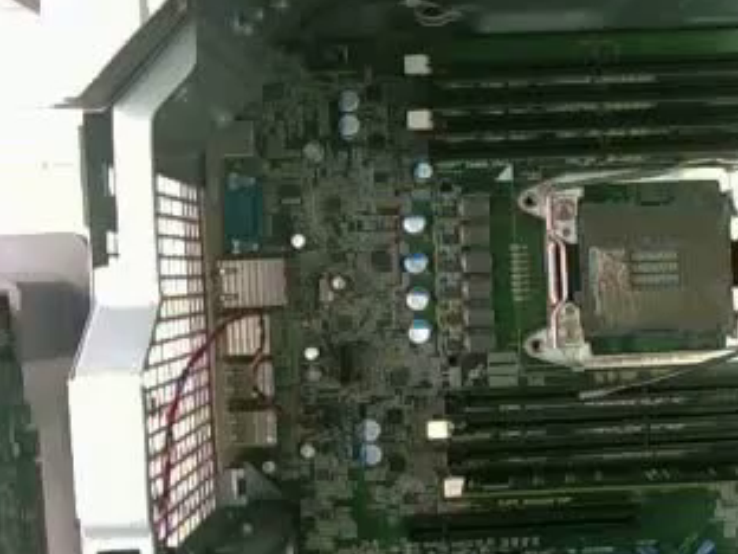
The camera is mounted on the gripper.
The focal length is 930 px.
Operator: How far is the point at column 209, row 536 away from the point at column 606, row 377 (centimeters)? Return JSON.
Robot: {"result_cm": 15.6}
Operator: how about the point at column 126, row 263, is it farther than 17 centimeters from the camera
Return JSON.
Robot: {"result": true}
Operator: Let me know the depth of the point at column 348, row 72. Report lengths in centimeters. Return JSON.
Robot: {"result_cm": 36.0}
